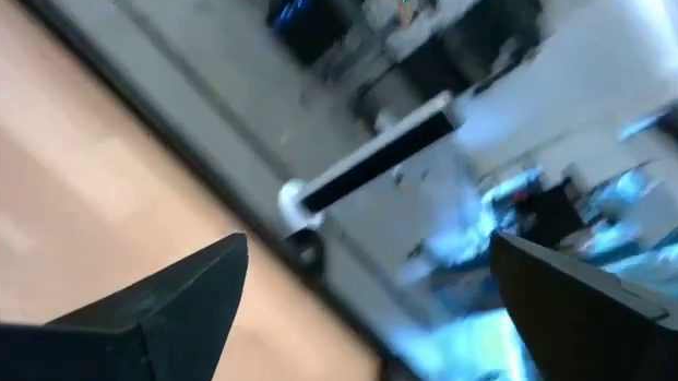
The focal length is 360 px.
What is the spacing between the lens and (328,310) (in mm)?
447

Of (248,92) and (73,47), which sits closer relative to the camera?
(73,47)

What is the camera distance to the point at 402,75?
3.02 meters

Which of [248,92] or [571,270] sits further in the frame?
[248,92]

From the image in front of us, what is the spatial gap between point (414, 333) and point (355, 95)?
81.46 inches

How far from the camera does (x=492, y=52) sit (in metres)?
2.66

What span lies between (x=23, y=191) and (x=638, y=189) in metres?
4.12

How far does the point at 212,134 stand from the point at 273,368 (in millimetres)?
1476

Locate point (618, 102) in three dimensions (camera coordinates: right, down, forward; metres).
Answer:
(2.777, -0.878, 3.476)

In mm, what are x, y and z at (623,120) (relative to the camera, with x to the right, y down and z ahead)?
(2891, -708, 3551)

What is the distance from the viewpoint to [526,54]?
8.283 feet

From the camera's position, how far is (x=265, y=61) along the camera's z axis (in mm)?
2374

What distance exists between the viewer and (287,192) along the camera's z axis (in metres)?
1.86

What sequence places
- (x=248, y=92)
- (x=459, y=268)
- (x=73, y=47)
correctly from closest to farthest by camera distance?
(x=73, y=47) → (x=248, y=92) → (x=459, y=268)

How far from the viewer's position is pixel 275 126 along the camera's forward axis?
210.5 centimetres

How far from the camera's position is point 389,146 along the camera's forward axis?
1.52 m

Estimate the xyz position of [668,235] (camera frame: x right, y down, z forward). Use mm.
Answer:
(2658, 361, 2828)

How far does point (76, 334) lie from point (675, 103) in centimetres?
477.1

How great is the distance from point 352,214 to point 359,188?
0.65 metres

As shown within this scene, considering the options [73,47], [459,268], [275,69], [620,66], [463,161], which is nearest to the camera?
[73,47]

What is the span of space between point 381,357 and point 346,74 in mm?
2917

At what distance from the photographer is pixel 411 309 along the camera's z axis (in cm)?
234.2

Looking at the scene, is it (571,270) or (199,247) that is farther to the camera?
(199,247)
